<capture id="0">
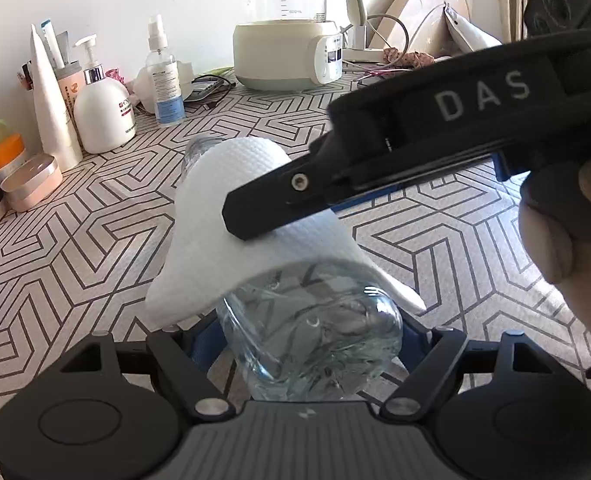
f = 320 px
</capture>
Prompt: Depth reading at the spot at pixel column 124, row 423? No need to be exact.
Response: Approximately 2 in.

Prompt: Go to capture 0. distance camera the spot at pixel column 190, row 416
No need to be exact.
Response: Estimated at 2 in.

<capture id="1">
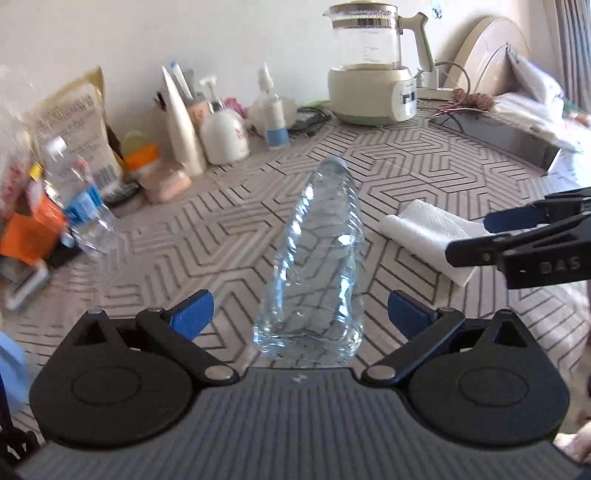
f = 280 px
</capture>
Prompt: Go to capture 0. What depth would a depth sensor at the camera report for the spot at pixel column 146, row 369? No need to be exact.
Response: Depth: 3 in.

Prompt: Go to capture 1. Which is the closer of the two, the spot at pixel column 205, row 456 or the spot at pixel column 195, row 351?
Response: Should be the spot at pixel column 205, row 456.

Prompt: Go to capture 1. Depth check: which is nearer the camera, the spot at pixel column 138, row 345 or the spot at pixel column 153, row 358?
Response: I'd say the spot at pixel column 153, row 358.

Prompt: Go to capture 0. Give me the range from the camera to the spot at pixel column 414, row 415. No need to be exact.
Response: The spot at pixel column 414, row 415 sits about 2 in away.

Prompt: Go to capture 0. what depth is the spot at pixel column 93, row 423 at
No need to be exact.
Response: It's 2 in away.

